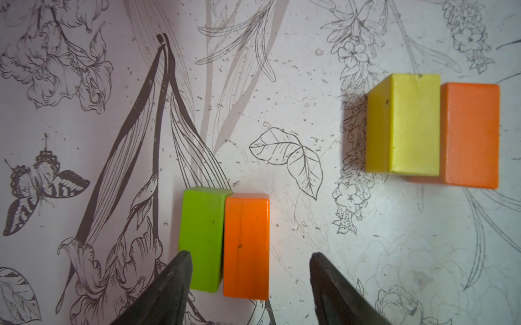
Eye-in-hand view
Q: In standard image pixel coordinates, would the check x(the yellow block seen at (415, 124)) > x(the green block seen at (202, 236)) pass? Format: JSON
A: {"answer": "yes"}
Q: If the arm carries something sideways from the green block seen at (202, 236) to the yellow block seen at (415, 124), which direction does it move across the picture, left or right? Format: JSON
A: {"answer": "right"}
